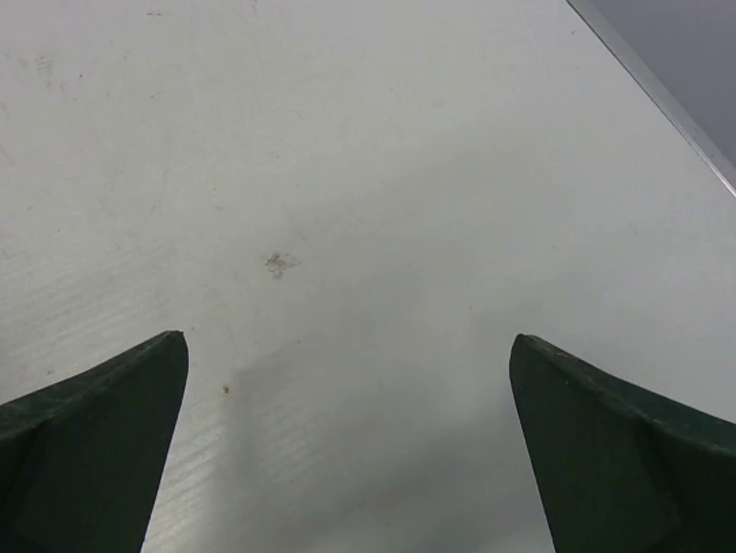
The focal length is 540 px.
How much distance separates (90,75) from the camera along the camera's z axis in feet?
0.760

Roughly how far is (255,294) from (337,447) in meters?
0.063

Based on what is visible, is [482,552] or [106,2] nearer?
[482,552]

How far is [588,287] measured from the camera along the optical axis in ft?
0.686

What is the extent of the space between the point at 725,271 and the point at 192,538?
224 mm

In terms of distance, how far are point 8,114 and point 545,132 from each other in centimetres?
23.0

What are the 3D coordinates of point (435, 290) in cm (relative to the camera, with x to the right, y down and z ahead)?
(2.6, 0.5, 20.5)

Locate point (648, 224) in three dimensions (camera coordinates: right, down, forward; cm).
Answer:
(11.6, -2.1, 22.1)

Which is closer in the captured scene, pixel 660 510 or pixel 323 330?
pixel 660 510

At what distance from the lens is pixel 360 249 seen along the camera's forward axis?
20.9cm

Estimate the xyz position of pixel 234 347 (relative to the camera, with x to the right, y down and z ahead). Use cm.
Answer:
(-4.9, 2.6, 19.3)

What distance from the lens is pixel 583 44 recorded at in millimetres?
253

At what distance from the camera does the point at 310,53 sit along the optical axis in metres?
0.242

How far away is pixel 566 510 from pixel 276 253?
0.444ft

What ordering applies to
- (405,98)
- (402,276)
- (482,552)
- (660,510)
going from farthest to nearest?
1. (405,98)
2. (402,276)
3. (482,552)
4. (660,510)

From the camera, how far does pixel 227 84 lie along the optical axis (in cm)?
23.3

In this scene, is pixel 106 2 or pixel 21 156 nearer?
pixel 21 156

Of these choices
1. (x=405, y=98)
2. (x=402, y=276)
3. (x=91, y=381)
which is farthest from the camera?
(x=405, y=98)

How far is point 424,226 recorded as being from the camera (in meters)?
0.214

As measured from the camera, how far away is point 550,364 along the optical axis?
0.122 meters

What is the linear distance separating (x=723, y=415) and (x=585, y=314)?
2.35 inches

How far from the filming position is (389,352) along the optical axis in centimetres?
19.6

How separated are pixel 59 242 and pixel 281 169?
0.299ft
